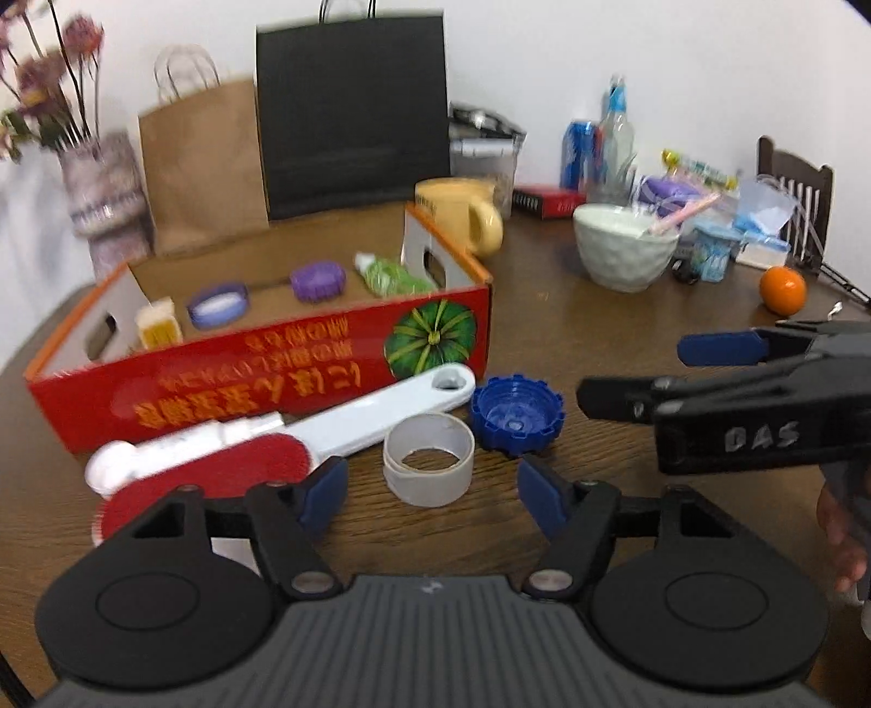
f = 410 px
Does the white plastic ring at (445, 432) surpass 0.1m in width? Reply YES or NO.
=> NO
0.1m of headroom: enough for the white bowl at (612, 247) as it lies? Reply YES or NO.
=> YES
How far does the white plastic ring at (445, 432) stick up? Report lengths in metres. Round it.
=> 0.02m
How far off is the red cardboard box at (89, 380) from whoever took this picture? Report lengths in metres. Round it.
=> 0.18m
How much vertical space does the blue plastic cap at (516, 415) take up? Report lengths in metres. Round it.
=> 0.02m
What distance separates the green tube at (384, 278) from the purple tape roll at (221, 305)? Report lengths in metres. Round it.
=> 0.17m
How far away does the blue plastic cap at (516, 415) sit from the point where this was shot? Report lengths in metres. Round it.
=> 0.23m
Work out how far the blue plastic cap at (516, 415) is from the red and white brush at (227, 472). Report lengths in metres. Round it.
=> 0.16m
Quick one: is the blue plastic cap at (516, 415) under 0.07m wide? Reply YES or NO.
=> YES
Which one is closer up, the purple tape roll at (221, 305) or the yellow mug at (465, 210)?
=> The purple tape roll
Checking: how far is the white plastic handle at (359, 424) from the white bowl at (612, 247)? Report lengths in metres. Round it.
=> 0.29m
